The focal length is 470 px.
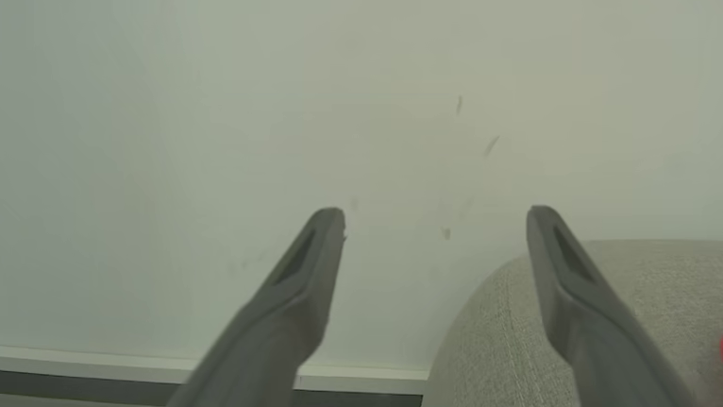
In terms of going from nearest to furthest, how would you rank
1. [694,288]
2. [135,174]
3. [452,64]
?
[694,288]
[452,64]
[135,174]

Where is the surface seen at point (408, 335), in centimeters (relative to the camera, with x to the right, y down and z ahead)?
(4.8, 13.6, 47.1)

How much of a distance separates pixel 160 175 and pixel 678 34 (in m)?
0.444

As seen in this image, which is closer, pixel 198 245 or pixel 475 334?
pixel 475 334

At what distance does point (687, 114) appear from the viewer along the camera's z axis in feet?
1.131

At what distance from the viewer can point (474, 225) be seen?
0.413 meters

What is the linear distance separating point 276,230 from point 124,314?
18.8cm

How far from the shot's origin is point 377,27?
0.358 m

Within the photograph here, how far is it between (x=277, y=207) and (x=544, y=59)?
10.24 inches

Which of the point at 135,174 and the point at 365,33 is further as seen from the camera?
the point at 135,174

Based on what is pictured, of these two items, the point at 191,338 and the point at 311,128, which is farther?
the point at 191,338

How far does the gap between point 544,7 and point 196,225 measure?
1.148ft

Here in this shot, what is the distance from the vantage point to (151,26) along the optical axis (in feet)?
1.258

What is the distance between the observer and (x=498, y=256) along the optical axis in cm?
42.2

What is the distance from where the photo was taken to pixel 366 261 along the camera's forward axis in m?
0.442

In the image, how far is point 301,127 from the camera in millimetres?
399

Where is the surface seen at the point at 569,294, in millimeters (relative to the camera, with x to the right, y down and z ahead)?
(39, 17, 80)

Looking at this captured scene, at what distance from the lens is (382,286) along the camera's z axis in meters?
0.451

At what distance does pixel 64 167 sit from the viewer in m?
0.443

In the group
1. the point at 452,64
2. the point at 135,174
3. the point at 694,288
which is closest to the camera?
the point at 694,288

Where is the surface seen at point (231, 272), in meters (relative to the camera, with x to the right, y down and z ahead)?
(-0.120, 0.065, 0.465)

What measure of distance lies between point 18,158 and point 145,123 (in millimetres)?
122

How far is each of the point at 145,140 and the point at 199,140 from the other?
0.147 ft
